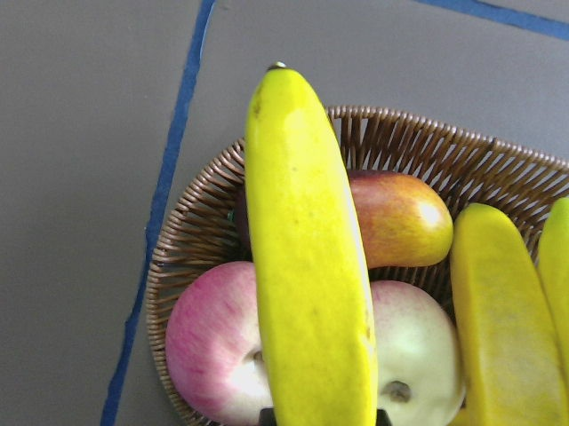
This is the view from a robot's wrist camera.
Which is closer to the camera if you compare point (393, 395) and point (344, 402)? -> point (344, 402)
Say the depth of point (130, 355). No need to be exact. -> 29 centimeters
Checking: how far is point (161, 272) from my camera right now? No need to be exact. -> 24 centimeters
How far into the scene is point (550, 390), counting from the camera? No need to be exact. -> 17 centimeters
